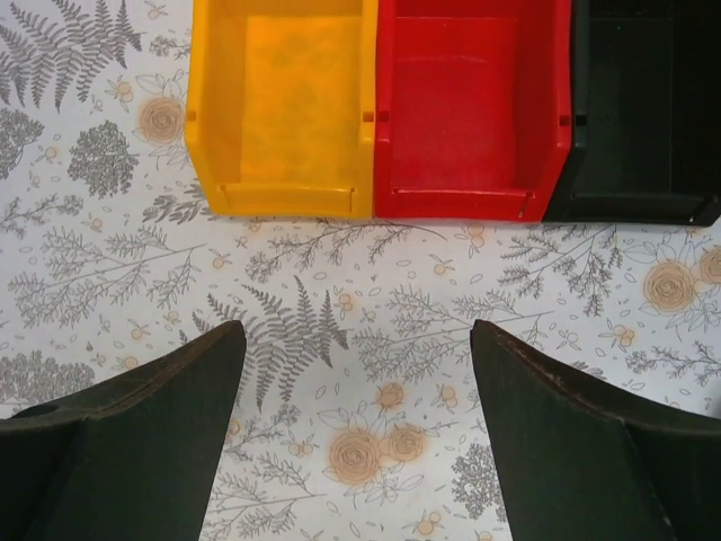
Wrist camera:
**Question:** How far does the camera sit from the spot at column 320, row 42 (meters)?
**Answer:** That's 0.358 meters.

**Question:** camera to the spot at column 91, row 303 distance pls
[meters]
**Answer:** 0.359 meters or so.

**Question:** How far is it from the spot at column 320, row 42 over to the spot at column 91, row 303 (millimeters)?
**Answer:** Just about 284 millimeters.

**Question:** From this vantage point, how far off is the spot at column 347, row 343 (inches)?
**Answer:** The spot at column 347, row 343 sits about 13.8 inches away.

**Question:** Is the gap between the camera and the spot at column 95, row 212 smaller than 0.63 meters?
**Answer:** yes

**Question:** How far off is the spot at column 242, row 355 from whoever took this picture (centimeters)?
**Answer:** Approximately 15.1 centimeters.

